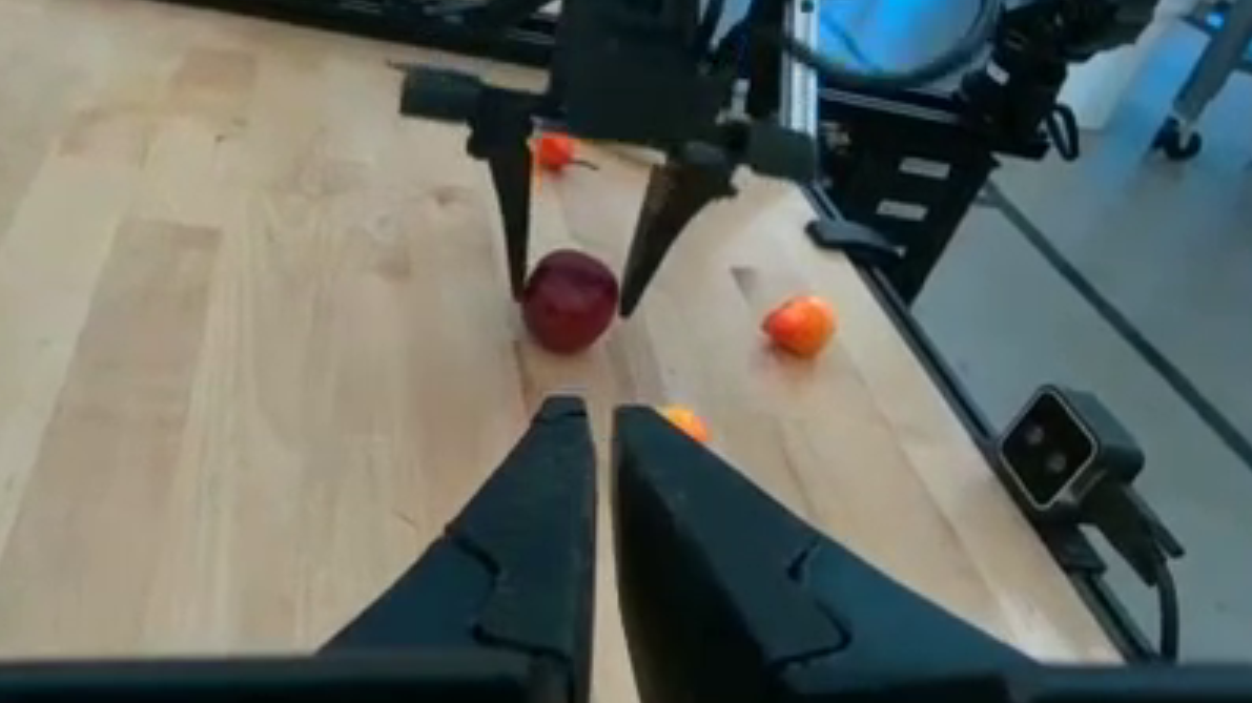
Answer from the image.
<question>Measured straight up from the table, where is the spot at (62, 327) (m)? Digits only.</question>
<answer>0.000</answer>
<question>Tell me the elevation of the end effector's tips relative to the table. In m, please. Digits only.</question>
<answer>0.211</answer>
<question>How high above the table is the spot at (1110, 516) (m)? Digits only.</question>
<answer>0.025</answer>
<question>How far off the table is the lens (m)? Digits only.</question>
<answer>0.282</answer>
